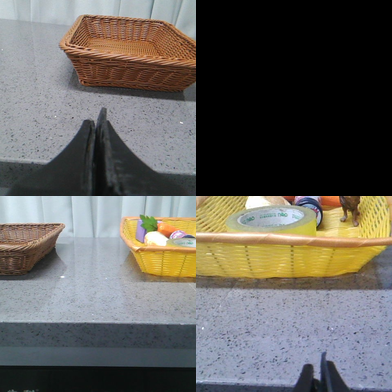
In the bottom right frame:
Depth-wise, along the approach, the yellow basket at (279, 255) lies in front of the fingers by 0.17 meters.
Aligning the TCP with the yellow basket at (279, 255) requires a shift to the left.
